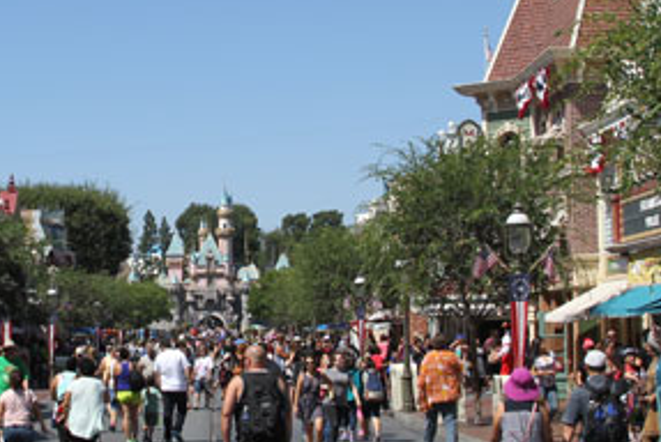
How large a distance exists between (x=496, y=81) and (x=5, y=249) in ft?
57.8

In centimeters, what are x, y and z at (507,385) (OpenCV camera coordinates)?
(148, 138, 1270)

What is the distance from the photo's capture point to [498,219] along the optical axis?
34805 millimetres

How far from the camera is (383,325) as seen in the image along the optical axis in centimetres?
6986

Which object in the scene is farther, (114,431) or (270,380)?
(114,431)

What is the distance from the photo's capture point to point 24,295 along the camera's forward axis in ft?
157

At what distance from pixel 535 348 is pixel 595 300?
1599 millimetres

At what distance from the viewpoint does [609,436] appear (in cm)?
1271

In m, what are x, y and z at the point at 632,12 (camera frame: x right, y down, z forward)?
(2.90, -2.01, 14.59)

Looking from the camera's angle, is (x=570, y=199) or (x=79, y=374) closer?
(x=79, y=374)

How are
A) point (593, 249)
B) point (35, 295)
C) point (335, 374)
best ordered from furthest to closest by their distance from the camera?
1. point (35, 295)
2. point (593, 249)
3. point (335, 374)

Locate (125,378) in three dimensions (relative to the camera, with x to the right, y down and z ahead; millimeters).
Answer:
(-3578, 2759, 25859)

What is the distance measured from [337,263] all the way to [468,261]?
35527mm

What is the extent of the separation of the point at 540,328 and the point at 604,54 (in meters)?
28.3

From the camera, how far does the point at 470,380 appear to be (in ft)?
117

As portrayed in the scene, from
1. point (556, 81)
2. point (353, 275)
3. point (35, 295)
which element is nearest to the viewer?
point (556, 81)

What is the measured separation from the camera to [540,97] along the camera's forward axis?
1701 inches

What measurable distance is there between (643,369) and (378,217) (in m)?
14.8

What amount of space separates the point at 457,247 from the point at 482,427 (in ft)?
19.4

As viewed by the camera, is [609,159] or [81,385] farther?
[81,385]

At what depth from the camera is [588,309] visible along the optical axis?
30.7m

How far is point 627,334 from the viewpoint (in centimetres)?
3599

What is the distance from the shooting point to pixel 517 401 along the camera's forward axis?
12.7 metres
